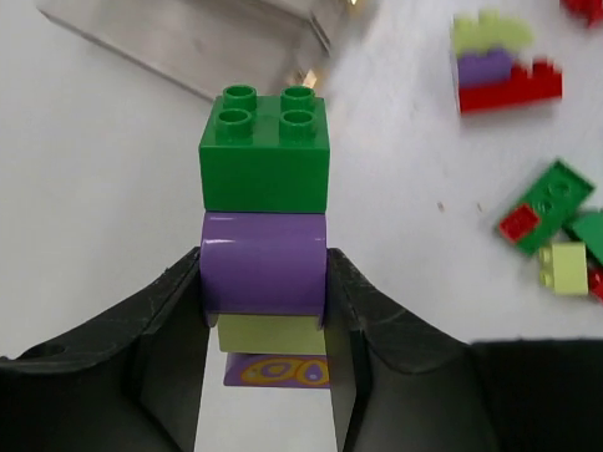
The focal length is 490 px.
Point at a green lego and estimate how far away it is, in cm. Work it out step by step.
Position in the image: (264, 145)
Opposite edges: (199, 149), (329, 149)
Apparent span = 329 - 199 = 130 px
Real span ≈ 3.1 cm
Distance from the camera = focal length · real span / apparent span = 490 · 3.1 / 130 = 11.7 cm
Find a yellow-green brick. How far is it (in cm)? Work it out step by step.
Position in the image: (563, 260)
Opposite edges: (562, 243), (565, 293)
Apparent span = √((565 - 562)² + (293 - 243)²) = 50 px
Real span ≈ 3.3 cm
Distance from the camera = focal length · real span / apparent span = 490 · 3.3 / 50 = 32.3 cm
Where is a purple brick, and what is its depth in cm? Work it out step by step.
Position in the image: (477, 70)
Opposite edges: (458, 72), (513, 62)
Apparent span = √((513 - 458)² + (72 - 62)²) = 56 px
Real span ≈ 3.3 cm
Distance from the camera = focal length · real span / apparent span = 490 · 3.3 / 56 = 28.9 cm
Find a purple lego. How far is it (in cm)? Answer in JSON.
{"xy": [246, 369], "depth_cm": 16.7}
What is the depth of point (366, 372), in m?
0.063
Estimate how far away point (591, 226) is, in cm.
30.6
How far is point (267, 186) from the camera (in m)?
0.124
